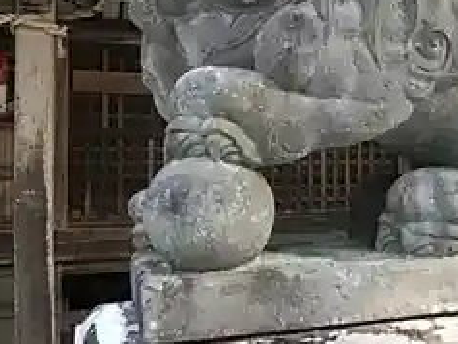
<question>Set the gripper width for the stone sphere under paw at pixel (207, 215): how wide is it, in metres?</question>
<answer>0.201 m</answer>
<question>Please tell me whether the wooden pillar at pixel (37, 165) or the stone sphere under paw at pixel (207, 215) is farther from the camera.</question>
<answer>The wooden pillar</answer>
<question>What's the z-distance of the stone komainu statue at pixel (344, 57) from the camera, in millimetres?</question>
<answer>1760 mm</answer>
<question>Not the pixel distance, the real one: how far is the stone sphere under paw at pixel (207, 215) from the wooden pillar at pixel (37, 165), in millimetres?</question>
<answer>2730 mm</answer>
